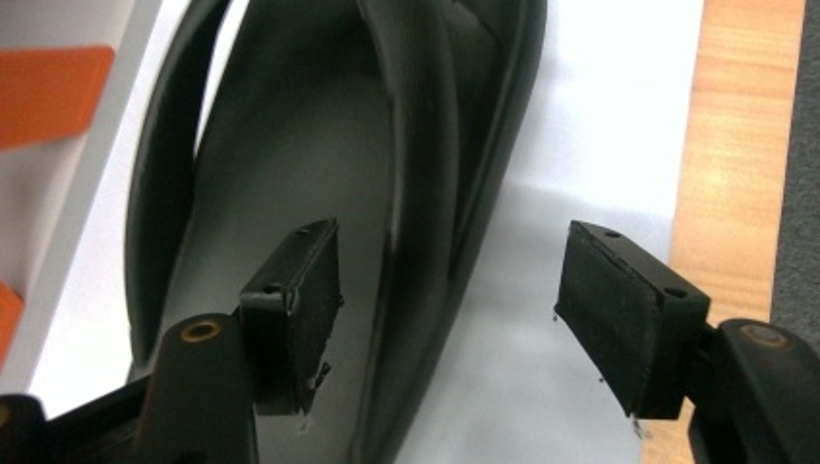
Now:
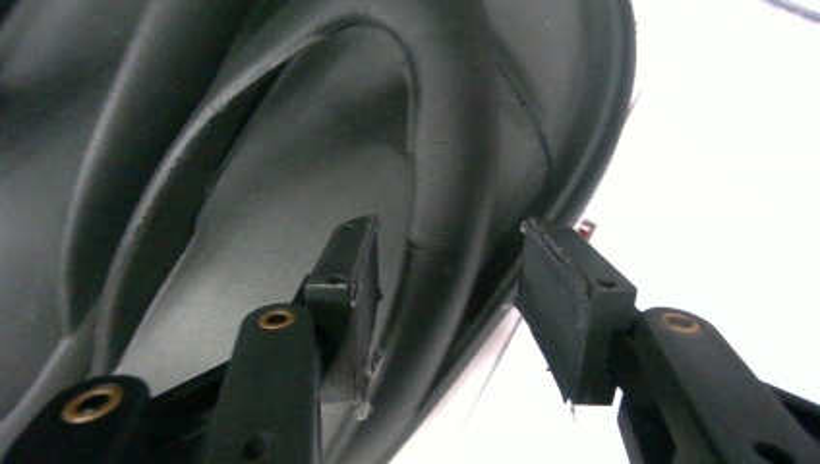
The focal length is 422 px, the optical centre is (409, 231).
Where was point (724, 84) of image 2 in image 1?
out of view
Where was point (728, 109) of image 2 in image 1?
out of view
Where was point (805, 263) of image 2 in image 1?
out of view
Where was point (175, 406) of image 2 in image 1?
on the gripper
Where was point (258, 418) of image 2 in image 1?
on the gripper
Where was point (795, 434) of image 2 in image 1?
on the gripper
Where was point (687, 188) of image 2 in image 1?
out of view
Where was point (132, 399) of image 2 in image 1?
on the gripper
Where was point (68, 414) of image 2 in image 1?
on the gripper
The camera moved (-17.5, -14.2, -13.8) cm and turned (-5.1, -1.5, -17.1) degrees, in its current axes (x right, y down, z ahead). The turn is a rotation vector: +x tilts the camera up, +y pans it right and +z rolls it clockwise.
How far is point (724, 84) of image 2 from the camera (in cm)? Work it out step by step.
Same point in image 1: out of view, so can't triangulate
Estimated depth ≈ 32.4 cm
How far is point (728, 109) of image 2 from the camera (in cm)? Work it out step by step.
Same point in image 1: out of view, so can't triangulate
Estimated depth ≈ 32.0 cm
